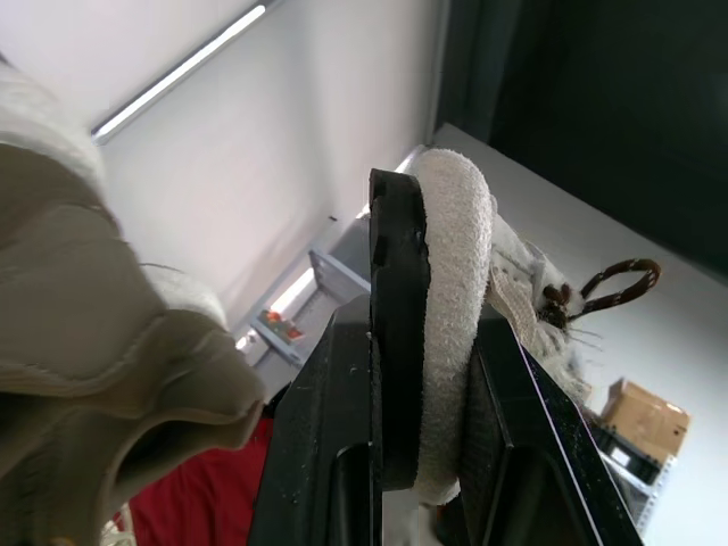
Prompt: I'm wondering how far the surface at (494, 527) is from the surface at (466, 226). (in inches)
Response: 1.8

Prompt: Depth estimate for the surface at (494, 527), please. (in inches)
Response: 2.5

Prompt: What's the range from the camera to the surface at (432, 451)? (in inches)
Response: 2.9

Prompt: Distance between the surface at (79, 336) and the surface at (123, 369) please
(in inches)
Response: 0.6

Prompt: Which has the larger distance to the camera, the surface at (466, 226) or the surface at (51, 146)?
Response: surface at (51, 146)

